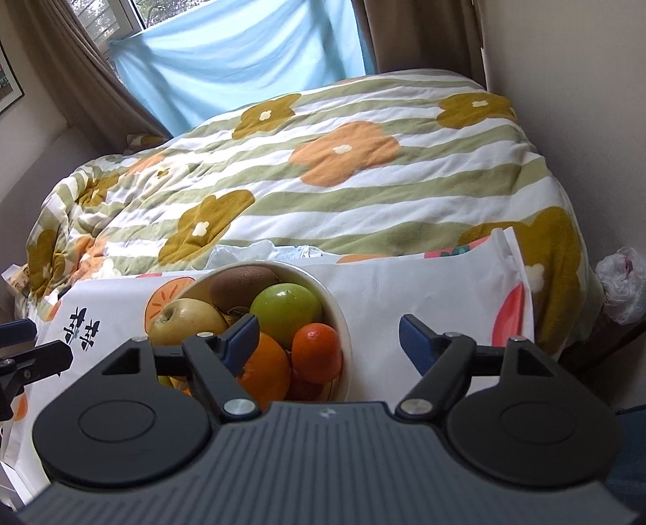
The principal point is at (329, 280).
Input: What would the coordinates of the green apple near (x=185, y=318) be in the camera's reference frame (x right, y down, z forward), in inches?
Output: (-4.3, 2.1, 8.3)
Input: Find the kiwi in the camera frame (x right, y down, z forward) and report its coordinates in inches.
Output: (-3.1, 1.3, 9.6)
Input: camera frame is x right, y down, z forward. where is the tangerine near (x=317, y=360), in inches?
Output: (-0.2, 2.6, 6.8)
